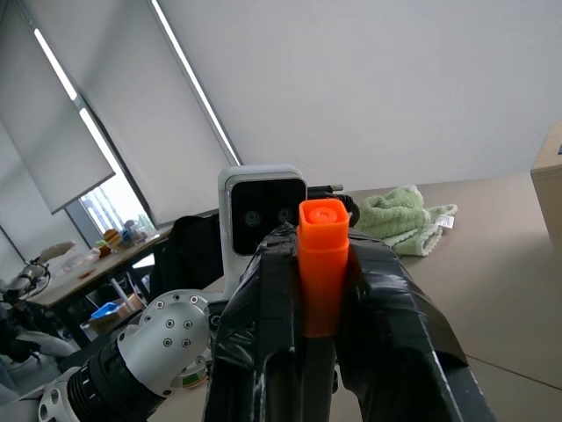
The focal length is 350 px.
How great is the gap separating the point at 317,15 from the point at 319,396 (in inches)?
36.25

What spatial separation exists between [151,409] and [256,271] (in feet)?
0.69

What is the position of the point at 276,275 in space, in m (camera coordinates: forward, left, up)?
(0.066, 0.000, -0.012)

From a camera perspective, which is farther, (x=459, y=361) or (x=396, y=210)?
(x=396, y=210)

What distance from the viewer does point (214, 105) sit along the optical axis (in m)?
1.27

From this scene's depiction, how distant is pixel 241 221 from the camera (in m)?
0.18

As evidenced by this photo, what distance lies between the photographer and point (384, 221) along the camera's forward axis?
49.3 centimetres

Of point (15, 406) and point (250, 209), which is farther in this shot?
point (15, 406)

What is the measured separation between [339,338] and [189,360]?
17.9 cm

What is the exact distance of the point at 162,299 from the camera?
233mm

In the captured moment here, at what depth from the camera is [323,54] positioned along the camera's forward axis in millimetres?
872

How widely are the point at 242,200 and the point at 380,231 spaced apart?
1.214ft

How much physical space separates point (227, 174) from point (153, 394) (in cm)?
15.3

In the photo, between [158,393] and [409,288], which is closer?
[409,288]

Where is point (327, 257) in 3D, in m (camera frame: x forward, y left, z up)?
(0.070, -0.010, -0.009)

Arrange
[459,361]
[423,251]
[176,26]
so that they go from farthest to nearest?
[176,26], [423,251], [459,361]

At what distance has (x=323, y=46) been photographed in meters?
0.86

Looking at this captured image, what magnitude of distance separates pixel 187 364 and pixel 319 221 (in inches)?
7.68

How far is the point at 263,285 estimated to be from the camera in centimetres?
6.4

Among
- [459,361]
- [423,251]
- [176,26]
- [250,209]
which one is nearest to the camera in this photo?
[459,361]

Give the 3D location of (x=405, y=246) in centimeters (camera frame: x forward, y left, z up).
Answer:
(47.9, -17.8, -5.0)

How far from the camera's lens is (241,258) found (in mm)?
180

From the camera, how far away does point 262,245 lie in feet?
0.27
